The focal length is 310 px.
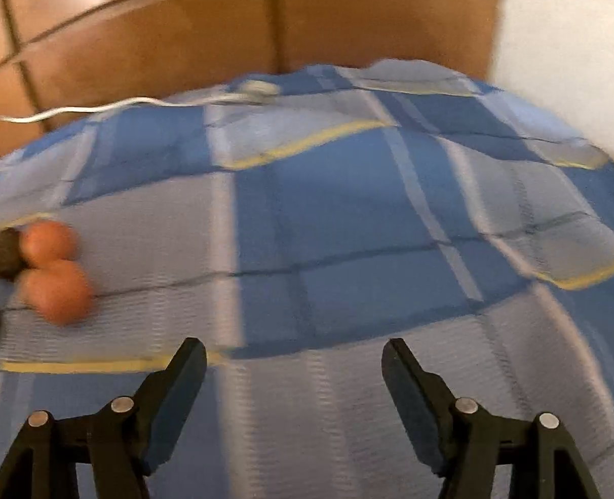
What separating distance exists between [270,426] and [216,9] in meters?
0.453

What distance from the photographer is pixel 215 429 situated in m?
0.114

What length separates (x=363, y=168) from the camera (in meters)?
0.218

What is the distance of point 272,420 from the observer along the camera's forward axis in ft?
0.387

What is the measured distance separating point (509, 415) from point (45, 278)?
0.840 feet

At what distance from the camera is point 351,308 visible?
0.156m

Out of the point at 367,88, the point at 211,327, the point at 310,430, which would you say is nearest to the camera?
the point at 310,430

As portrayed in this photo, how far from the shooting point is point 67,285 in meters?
0.135

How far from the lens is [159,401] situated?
7.0 centimetres

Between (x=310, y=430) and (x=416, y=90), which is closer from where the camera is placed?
(x=310, y=430)

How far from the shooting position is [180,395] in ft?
0.263

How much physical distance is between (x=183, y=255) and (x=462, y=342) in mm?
168

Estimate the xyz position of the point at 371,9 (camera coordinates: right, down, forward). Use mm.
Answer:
(98, -348, 348)

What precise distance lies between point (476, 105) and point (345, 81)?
0.572 feet

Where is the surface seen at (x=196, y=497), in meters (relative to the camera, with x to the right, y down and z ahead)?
(-0.044, 0.102, 0.092)

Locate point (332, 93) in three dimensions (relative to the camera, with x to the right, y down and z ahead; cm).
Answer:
(3.1, -18.3, 33.4)

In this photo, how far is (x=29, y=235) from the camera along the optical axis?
15.7cm

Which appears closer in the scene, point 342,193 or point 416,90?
point 342,193

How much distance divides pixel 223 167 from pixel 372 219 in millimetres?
127

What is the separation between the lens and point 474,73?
44.4cm

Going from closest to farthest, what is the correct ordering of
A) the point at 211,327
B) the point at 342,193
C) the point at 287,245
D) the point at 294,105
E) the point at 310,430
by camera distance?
the point at 310,430
the point at 211,327
the point at 287,245
the point at 342,193
the point at 294,105

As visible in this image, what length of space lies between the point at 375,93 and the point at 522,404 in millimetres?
342

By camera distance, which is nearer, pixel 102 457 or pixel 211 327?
pixel 102 457
